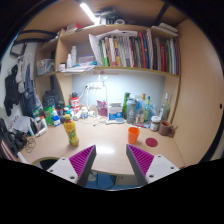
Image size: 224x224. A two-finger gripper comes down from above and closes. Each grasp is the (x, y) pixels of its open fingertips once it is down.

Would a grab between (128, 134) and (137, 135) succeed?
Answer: No

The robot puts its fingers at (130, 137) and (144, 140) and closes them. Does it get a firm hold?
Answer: No

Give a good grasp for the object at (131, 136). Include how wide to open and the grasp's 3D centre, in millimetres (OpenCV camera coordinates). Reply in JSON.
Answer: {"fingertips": [[126, 132], [140, 135]], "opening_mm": 90, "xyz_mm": [133, 144, 539]}

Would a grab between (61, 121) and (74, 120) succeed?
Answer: Yes

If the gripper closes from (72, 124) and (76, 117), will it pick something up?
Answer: No

